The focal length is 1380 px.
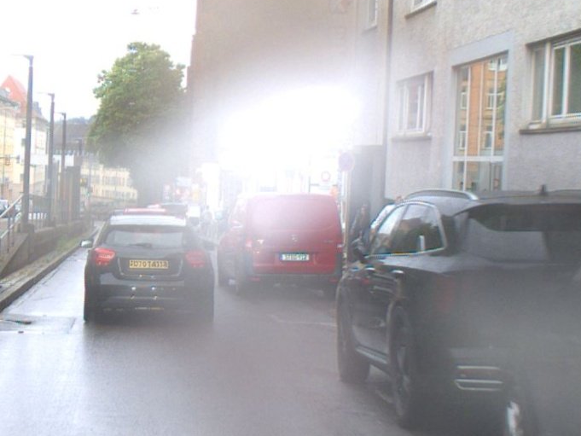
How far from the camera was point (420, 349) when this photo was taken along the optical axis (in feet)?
30.9

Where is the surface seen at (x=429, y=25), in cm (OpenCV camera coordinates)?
(308, -412, 3137)

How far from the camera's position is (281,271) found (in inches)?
968

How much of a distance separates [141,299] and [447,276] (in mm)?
8721

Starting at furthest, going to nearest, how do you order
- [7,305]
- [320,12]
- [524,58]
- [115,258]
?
[320,12]
[524,58]
[7,305]
[115,258]

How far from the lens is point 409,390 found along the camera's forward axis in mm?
9960

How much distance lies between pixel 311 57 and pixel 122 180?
31.1 metres

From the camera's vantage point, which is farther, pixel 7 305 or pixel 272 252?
pixel 272 252

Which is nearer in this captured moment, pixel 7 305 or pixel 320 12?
pixel 7 305

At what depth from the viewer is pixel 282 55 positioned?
6147 cm

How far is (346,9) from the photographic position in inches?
1539

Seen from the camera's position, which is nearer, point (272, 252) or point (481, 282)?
point (481, 282)

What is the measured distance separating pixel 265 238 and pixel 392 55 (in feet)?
39.6

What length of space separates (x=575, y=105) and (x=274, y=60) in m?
43.2

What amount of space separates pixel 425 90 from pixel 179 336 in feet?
51.6

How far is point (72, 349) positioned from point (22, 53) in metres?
18.5

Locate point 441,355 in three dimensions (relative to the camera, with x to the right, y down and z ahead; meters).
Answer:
(1.00, 0.87, 9.37)

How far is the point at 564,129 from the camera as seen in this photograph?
2138cm

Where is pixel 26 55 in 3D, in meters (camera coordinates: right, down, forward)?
(-6.31, -3.71, 32.56)

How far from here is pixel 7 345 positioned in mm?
15282

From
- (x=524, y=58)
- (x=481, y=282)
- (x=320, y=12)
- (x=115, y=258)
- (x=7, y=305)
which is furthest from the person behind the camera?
(x=320, y=12)

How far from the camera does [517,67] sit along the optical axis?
2416cm

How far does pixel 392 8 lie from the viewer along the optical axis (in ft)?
116
